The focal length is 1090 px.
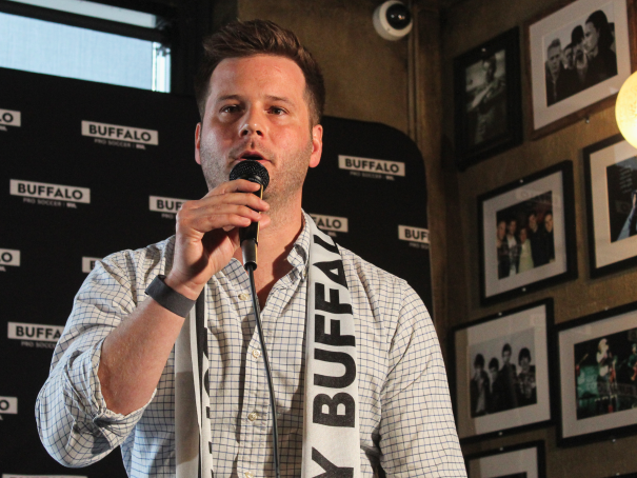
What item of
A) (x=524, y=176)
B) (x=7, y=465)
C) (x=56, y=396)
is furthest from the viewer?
(x=524, y=176)

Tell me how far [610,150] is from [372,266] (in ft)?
6.58

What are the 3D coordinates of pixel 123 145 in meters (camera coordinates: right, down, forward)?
(-0.77, -0.37, 4.29)

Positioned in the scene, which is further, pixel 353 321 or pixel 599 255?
pixel 599 255

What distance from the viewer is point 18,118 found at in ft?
13.6

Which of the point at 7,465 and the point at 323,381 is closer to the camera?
the point at 323,381

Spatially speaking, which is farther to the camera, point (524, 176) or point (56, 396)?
point (524, 176)

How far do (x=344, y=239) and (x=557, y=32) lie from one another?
1.22 m

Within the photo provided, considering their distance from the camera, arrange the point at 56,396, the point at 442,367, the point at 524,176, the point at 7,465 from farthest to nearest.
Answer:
the point at 524,176, the point at 7,465, the point at 442,367, the point at 56,396

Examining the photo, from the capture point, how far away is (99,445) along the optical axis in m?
1.84

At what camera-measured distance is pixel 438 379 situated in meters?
2.15

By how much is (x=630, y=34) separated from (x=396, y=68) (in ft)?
4.60

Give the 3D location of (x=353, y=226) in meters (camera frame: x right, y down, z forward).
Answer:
(0.15, -0.05, 4.68)

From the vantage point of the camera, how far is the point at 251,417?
1992 millimetres

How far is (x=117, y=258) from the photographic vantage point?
2.11 m

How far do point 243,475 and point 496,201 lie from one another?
117 inches

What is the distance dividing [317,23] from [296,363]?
321 cm

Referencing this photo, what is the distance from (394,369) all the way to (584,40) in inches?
100

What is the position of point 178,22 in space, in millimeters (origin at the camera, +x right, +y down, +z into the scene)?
(-656, -1014, 5059)

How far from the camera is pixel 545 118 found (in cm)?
447

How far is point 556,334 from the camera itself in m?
4.23

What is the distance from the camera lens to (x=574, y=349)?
13.5 feet

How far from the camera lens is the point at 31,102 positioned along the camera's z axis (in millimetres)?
4180
